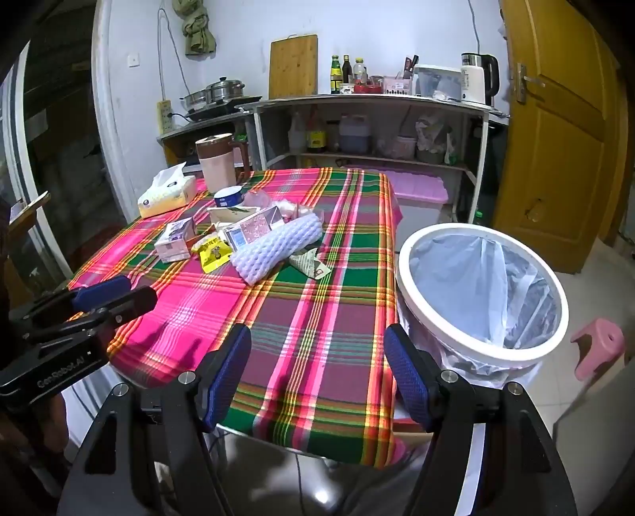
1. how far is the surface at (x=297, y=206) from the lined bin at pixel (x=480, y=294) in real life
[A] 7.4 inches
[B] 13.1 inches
B
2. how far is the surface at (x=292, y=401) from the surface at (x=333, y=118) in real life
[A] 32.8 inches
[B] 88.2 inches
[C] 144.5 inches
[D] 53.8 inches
D
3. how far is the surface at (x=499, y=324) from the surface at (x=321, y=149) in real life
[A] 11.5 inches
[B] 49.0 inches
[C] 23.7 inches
B
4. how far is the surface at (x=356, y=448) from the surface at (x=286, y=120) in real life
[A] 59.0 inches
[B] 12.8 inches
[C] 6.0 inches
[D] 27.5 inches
A
